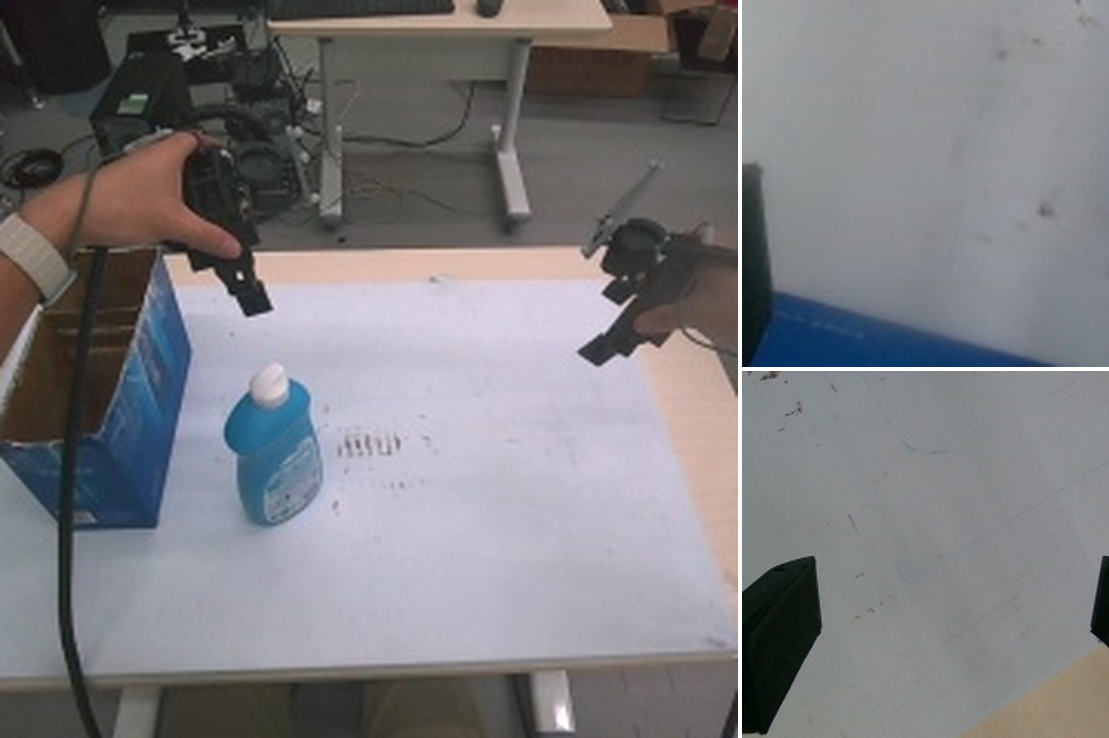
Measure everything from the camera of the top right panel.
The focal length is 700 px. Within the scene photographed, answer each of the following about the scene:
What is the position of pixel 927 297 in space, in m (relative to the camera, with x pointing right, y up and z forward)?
(0.001, -0.056, 0.349)

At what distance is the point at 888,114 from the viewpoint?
0.337 m

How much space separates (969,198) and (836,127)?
73 millimetres

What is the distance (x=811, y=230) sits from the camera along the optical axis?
35.5cm

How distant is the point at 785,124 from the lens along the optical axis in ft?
1.141

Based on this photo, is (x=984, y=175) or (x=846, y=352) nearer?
(x=846, y=352)

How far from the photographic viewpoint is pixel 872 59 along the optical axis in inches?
13.13

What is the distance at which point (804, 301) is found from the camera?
356 mm

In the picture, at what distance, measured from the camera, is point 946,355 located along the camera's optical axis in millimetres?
328

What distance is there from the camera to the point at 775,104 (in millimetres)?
347

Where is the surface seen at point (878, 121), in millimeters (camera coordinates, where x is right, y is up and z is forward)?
(-22, 30, 338)

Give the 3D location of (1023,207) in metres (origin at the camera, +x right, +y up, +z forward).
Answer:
(0.047, -0.011, 0.332)

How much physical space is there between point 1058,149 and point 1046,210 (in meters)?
0.030

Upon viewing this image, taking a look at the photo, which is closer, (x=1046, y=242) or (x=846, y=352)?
(x=846, y=352)

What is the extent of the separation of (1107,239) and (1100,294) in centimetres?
2.7

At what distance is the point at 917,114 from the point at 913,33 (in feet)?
0.124

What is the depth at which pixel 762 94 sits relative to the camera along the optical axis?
1.140 feet

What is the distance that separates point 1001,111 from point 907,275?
0.093 metres

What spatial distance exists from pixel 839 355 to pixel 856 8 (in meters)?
0.159

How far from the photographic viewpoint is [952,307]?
34.7 cm
